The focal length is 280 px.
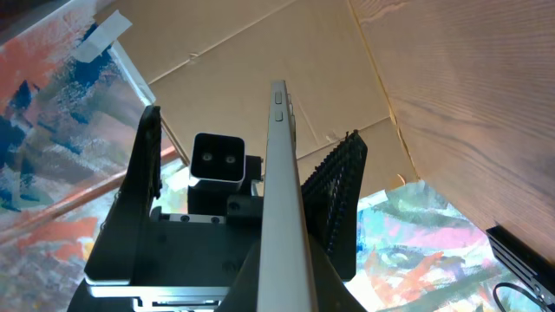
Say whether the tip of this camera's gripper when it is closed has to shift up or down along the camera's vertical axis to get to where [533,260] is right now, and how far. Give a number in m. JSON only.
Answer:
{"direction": "down", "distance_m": 0.113}

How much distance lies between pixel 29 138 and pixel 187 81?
0.54 m

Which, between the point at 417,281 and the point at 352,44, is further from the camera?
the point at 417,281

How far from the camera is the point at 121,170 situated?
87.4 centimetres

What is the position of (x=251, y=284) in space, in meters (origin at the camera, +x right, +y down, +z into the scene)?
(-0.006, 0.031, 0.066)

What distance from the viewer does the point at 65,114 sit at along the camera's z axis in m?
0.82

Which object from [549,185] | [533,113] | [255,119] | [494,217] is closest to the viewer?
[533,113]

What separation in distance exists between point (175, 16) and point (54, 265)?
982 mm

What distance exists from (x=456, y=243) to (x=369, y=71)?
641mm

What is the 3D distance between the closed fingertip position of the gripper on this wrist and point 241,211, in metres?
0.09

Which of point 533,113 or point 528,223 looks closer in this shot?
point 533,113

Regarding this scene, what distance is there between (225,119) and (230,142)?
0.59 m

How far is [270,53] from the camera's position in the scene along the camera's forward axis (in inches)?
29.13

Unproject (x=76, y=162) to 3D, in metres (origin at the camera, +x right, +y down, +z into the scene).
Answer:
(-0.621, 0.025, 0.874)

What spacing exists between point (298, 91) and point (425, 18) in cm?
40.8

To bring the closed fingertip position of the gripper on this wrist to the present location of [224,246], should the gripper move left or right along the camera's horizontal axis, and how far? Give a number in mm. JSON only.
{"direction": "left", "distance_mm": 29}

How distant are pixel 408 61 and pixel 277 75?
1.130 ft

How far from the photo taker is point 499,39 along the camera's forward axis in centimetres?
27.5

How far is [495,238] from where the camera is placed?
455mm

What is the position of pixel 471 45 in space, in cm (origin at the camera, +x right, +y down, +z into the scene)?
(22.6, -12.5, 32.0)

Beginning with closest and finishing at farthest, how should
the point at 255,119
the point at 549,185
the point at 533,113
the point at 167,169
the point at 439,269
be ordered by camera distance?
the point at 533,113 < the point at 549,185 < the point at 255,119 < the point at 167,169 < the point at 439,269

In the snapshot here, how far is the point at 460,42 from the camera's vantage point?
13.28 inches

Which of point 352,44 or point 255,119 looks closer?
point 352,44

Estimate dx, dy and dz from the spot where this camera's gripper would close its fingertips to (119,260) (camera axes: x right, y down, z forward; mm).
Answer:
(-70, 13, 30)

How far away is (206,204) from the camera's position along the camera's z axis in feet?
0.71

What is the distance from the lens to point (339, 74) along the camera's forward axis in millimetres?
752

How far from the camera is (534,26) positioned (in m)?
0.23
